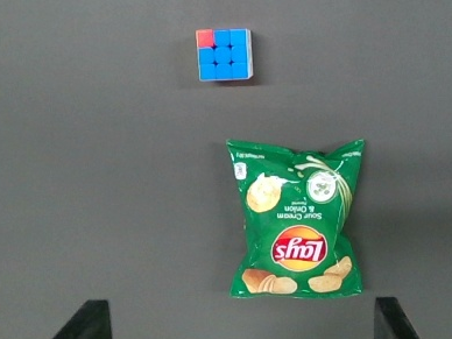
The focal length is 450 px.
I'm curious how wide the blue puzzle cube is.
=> ~59 millimetres
